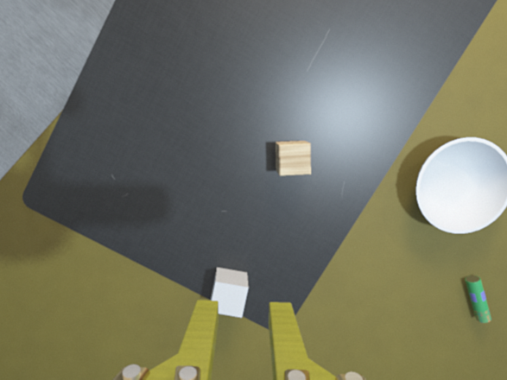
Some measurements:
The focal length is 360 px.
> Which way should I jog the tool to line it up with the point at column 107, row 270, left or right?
left
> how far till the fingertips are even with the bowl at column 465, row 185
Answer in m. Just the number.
0.243
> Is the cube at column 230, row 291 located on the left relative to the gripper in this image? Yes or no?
Yes
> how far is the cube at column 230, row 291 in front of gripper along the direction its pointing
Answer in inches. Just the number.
7.7
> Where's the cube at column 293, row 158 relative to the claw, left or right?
right
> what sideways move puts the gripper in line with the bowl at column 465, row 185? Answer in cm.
right 22.4
